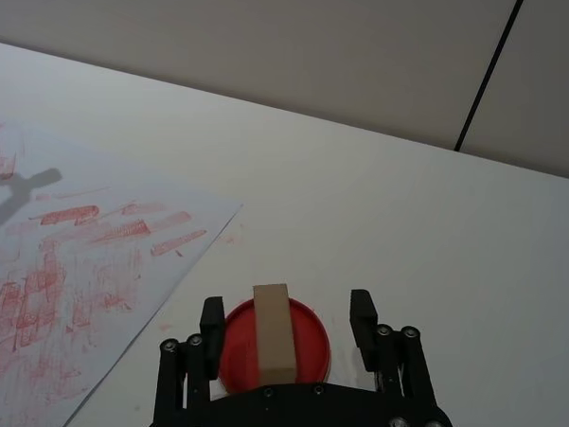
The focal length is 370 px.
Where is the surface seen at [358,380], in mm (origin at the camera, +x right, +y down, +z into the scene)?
(41, 92, 207)

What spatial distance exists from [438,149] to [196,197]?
8.88 inches

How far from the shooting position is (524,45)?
281 millimetres

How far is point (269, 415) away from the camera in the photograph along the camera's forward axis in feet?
0.339

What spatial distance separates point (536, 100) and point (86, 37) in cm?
47.3

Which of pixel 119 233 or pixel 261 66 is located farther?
pixel 261 66

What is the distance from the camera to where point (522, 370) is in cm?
21.3

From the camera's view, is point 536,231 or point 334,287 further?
point 536,231

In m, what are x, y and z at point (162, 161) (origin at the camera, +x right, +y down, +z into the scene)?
(-0.110, -0.047, 0.333)

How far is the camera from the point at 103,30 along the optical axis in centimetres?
41.8

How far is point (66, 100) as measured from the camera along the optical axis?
397 millimetres

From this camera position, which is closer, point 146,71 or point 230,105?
point 230,105

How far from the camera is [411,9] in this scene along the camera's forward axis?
29.2 centimetres

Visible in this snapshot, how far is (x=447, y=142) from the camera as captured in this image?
356 millimetres

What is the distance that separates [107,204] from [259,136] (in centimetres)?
15.0

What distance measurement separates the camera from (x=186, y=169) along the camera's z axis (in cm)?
32.5

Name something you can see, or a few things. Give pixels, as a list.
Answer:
- stamp (274, 333)

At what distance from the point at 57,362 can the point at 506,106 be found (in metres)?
0.376
